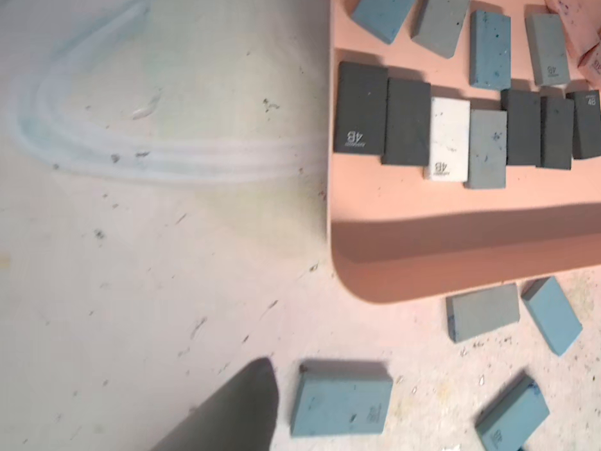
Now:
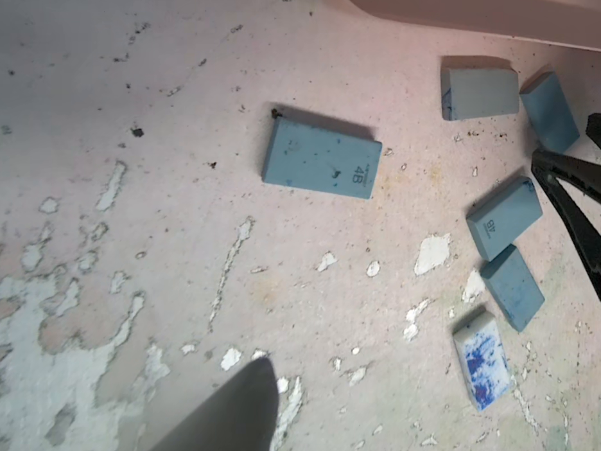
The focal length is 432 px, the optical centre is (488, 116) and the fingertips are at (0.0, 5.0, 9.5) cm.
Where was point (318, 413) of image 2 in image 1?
out of view
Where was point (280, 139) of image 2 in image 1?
[305, 396]
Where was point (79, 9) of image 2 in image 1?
[156, 320]
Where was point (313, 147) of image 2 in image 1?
[333, 398]
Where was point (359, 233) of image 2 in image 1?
out of view
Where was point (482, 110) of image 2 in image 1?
[485, 327]
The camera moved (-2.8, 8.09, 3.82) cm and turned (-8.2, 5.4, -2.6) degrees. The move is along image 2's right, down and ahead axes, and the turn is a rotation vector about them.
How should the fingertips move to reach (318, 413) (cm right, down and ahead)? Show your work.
Match in image 1: out of view, so can't triangulate
Depth ≈ 19.5 cm
Right of the camera ≈ -7.6 cm
Down from the camera ≈ 12.5 cm
From the fingertips = (right, down, depth) − fingertips = (-7.6, 12.5, 19.5) − (0.0, 5.0, 9.5) = (-7.6, 7.5, 10.0) cm
Between the fingers? no
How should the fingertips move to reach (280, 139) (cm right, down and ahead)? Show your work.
Match in image 1: (305, 396)
Lens distortion: small, but non-square pixels can throw off triangulation
Depth ≈ 16.9 cm
Right of the camera = (x − centre x) × depth / focal length = (280 − 488) × 16.9 / 432 = -8.1 cm
Down from the camera = (y − centre y) × depth / focal length = (139 − 116) × 16.9 / 432 = 0.9 cm
From the fingertips = (right, down, depth) − fingertips = (-8.1, 0.9, 16.9) − (0.0, 5.0, 9.5) = (-8.1, -4.1, 7.4) cm
Between the fingers? no
